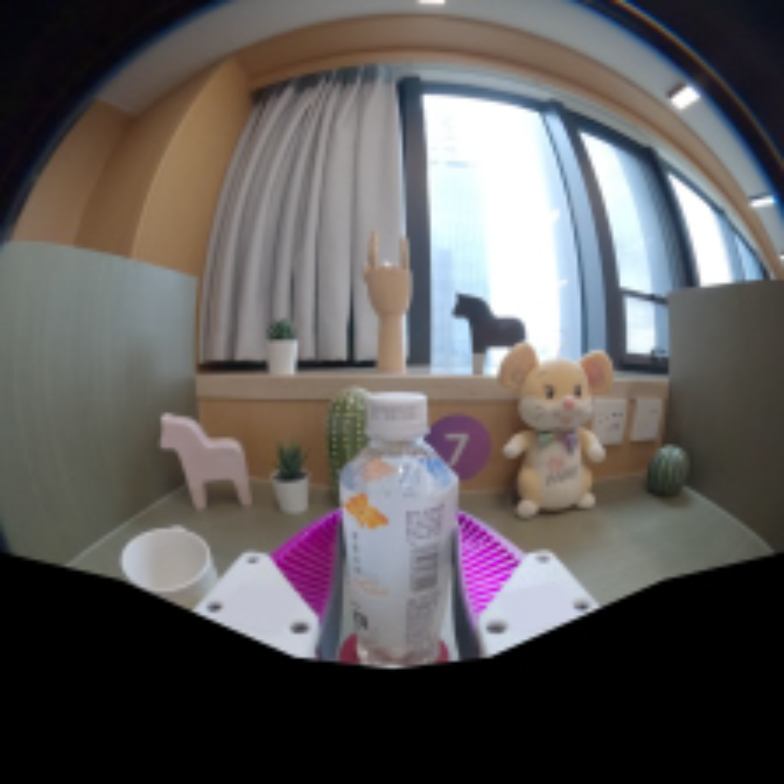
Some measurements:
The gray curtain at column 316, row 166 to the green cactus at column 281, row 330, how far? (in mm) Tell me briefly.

Around 610 mm.

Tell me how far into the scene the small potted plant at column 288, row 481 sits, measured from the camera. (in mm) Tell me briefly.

Roughly 428 mm from the viewpoint.

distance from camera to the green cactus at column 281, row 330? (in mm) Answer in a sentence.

I'd estimate 511 mm.

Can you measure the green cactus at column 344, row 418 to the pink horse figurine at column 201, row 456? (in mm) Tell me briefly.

Around 234 mm.

